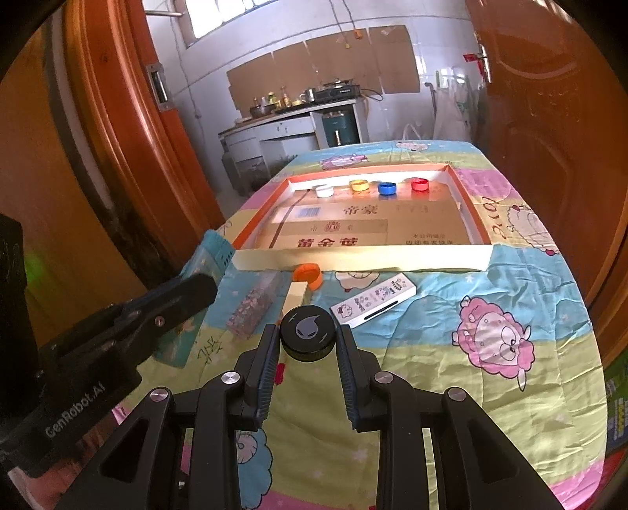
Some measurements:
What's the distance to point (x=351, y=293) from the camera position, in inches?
9.1 in.

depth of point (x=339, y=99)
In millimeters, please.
1370 mm.

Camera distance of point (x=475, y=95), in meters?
0.986 m.

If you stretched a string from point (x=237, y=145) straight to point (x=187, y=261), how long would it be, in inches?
74.0 in.

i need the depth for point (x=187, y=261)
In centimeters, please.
37.5 cm.

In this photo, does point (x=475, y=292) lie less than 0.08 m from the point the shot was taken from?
No.

